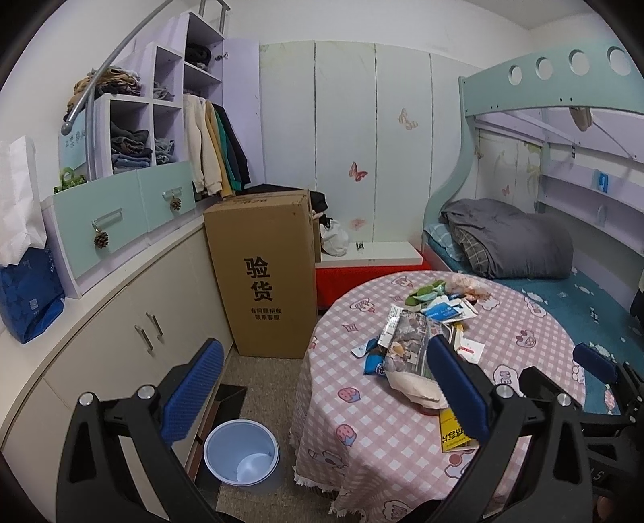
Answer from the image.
Give the depth of the matt brown cardboard box at (270,278) relative to the camera. (in centimetres) Tell me briefly.
Answer:
It's 107.0 centimetres away.
Give the depth of pixel (294,133) relative to the camera. (in centimetres) Tell me briefly.
Answer:
It's 141.4 centimetres away.
Give the depth of pixel (265,455) relative to the camera. (in centimetres) Tell me briefly.
Answer:
It's 72.8 centimetres away.
Give the depth of pixel (177,119) relative to the camera. (in centimetres) Tell me briefly.
Answer:
It's 85.5 centimetres away.
Give the depth of pixel (266,165) relative to the camera. (in centimetres) Tell me briefly.
Answer:
It's 149.9 centimetres away.
Give the depth of pixel (475,231) relative to the camera. (in centimetres) Tell me briefly.
Answer:
It's 116.2 centimetres away.
How far does pixel (467,107) lie from the point of view of this shot? (in centimetres) Tell me briefly.
Answer:
119.1 centimetres or so.
